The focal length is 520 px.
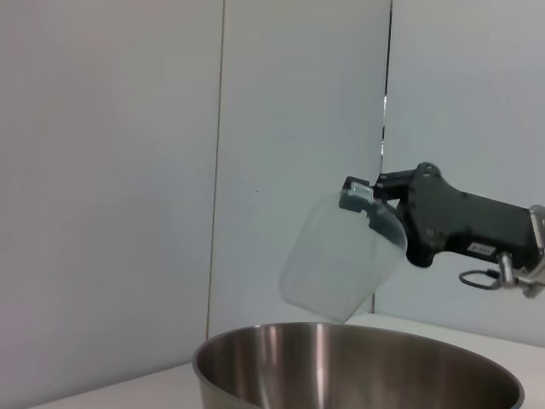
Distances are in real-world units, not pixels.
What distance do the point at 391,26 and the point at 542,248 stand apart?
71.7cm

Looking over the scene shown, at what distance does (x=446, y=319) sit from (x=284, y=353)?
22.25 inches

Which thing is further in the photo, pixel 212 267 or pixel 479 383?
pixel 212 267

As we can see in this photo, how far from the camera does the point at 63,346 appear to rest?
1.726 ft

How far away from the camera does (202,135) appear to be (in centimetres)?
64.9

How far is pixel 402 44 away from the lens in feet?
3.30

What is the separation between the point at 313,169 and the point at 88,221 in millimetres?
406

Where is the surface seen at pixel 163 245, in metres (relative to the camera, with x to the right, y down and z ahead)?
(-0.122, 0.046, 0.612)

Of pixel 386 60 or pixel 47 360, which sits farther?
pixel 386 60

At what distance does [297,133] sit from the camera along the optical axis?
80.0cm

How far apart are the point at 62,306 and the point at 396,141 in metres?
0.70

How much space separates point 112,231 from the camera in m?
0.56

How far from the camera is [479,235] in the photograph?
0.41 meters

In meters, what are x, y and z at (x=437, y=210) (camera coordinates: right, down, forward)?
(0.137, 0.003, 0.418)

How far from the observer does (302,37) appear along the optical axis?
796 millimetres

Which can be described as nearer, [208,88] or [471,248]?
[471,248]

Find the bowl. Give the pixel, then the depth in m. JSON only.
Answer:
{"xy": [358, 361], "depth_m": 0.472}

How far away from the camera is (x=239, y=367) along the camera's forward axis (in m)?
0.42

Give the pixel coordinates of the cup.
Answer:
(341, 256)
